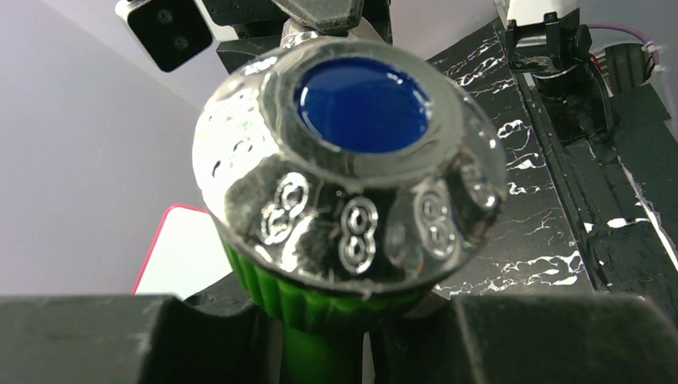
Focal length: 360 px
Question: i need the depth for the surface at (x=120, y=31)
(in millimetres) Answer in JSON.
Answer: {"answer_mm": 794}

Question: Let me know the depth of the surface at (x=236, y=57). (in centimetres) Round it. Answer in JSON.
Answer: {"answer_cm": 21}

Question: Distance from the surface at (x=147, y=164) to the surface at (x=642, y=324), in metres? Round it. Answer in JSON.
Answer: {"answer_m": 0.92}

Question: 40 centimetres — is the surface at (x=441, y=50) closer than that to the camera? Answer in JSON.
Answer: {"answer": false}

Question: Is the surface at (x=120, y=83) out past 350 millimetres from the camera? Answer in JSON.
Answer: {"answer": true}

